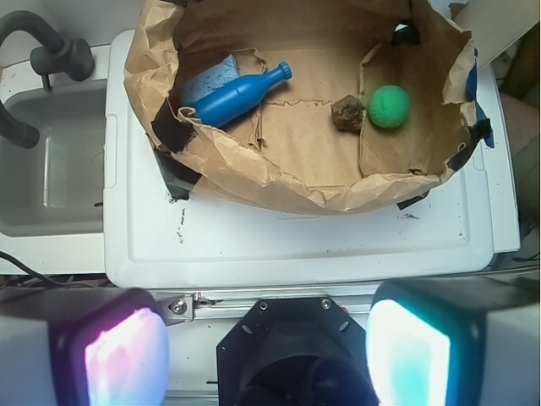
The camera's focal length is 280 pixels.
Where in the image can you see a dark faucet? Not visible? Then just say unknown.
column 51, row 55
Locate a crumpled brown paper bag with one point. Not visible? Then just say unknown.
column 297, row 182
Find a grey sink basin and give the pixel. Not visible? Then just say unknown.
column 51, row 161
